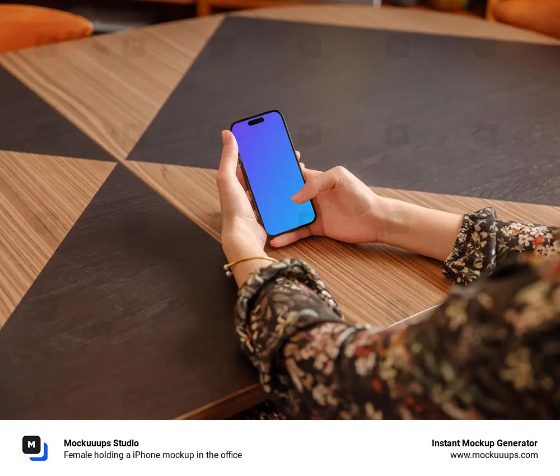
What width must the gripper clear to close on the smartphone located at (271,172), in cm?
6.3 cm
How long do you think the smartphone located at (271,172) is, in cm?
13.8 cm
How much length does the yellow elastic bracelet located at (243,259) have, in cm?
5.7 cm
